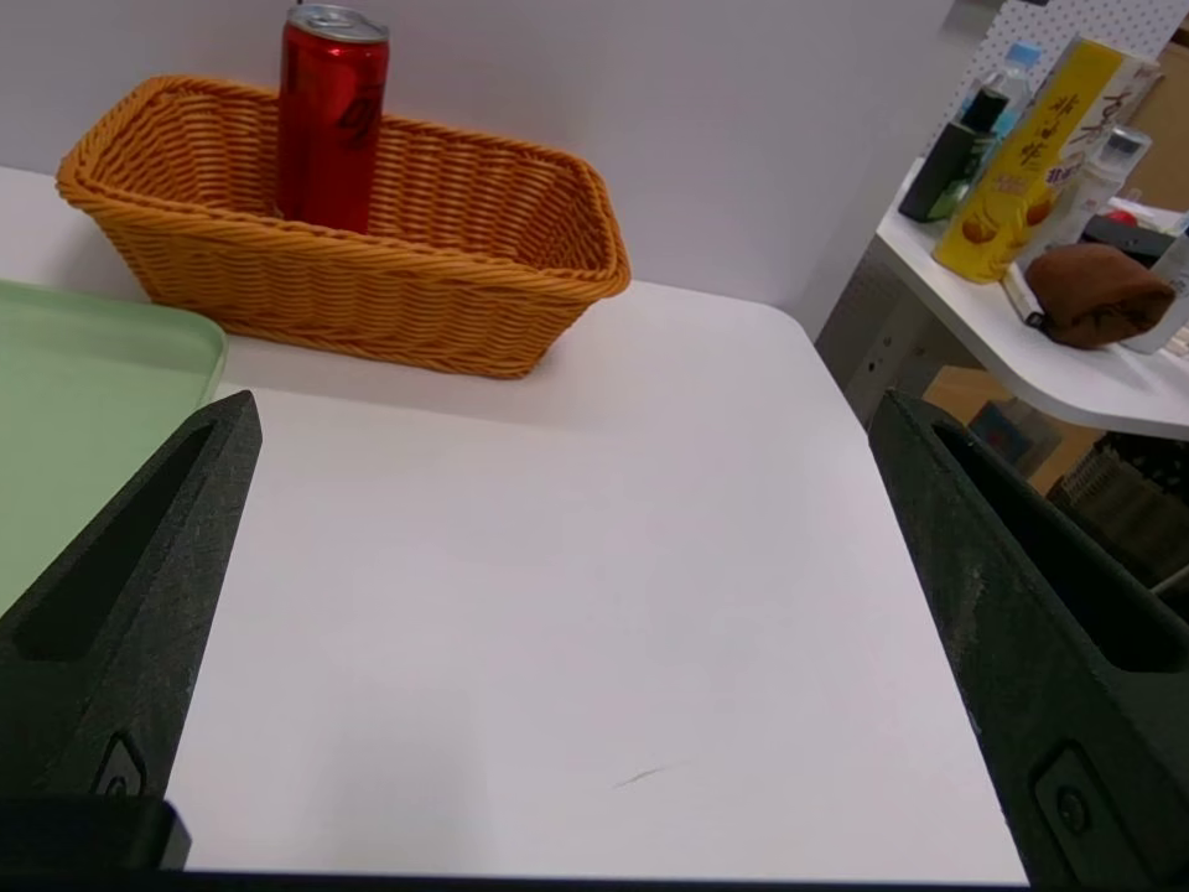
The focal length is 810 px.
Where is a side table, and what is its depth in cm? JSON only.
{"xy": [1057, 384], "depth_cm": 62.8}
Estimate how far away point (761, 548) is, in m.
0.412
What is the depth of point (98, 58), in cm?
51.1
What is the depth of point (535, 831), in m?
0.276
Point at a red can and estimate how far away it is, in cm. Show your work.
Pixel: (332, 118)
Endpoints: (277, 111), (379, 123)
Size in the image = √((379 − 277)² + (123 − 111)²) = 103 px
True size ≈ 5.5 cm
Depth = focal length × true size ÷ size in the image = 810 × 5.5 ÷ 103 = 43.3 cm
